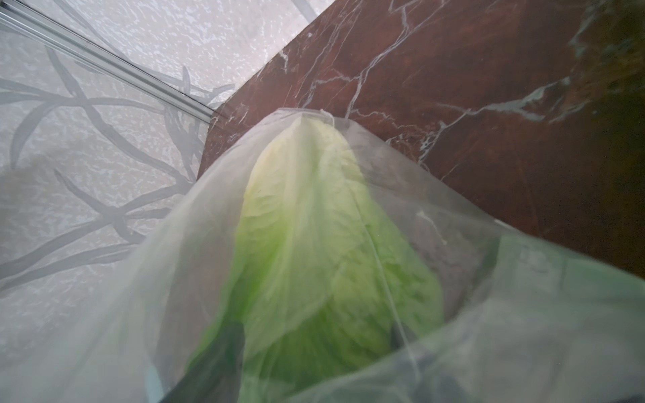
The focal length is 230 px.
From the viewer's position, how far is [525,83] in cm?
13.2

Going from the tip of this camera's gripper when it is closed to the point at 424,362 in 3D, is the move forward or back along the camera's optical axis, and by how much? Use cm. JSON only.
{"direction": "back", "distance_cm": 2.5}

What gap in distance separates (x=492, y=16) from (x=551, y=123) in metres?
0.086

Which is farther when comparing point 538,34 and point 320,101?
point 320,101

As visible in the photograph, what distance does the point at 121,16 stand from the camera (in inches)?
15.50

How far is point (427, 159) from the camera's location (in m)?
0.162

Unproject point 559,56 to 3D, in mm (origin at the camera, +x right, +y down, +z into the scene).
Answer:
(135, -75, 124)

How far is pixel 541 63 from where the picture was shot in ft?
0.423

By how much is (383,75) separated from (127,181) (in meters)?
0.562

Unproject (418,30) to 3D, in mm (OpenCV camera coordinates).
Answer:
(89, -138, 194)

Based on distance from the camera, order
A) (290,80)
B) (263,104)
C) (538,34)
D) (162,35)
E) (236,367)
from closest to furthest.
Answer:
(236,367)
(538,34)
(290,80)
(263,104)
(162,35)

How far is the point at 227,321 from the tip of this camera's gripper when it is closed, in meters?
0.096

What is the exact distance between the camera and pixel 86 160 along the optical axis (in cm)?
45.5

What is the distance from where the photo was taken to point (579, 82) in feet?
0.381

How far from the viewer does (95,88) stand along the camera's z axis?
0.471 m

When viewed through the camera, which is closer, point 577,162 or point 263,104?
point 577,162

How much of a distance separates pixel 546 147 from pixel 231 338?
17.3cm

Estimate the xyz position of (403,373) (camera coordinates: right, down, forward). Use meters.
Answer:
(0.033, 0.058, 0.083)

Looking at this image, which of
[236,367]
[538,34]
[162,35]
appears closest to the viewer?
[236,367]

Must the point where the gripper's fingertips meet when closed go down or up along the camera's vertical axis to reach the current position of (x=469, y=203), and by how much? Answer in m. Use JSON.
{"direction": "up", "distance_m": 0.051}

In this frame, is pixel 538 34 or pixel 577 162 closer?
pixel 577 162

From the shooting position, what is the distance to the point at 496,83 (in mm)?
143

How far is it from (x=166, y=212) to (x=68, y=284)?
203 mm

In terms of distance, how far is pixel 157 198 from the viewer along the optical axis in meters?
0.535

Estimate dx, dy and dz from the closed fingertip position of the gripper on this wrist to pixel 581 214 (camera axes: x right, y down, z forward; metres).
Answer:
(0.123, -0.046, 0.010)

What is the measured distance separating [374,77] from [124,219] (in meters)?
0.563

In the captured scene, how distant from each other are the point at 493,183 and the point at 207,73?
561 millimetres
